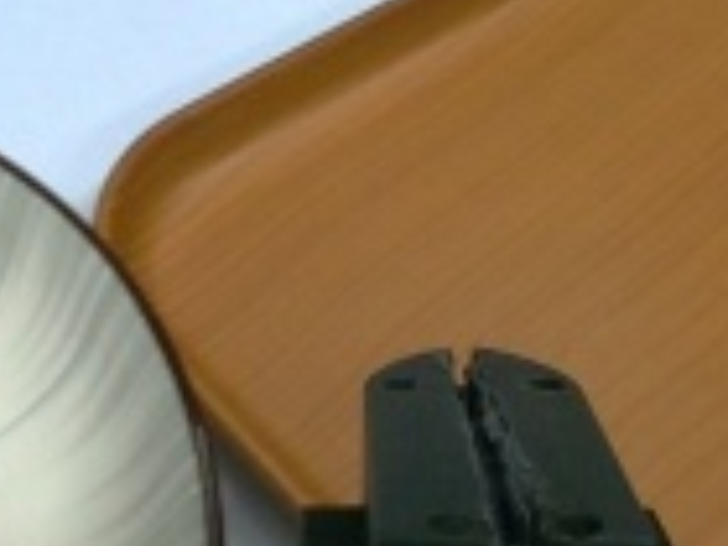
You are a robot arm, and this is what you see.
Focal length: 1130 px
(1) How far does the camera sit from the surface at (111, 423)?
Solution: 16.3 centimeters
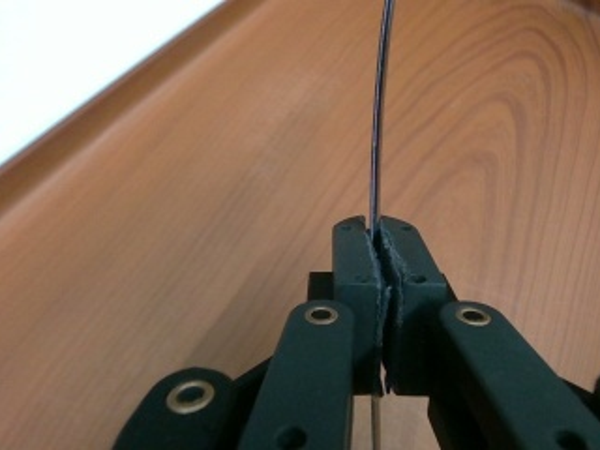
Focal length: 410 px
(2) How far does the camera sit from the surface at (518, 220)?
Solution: 17.0 centimeters
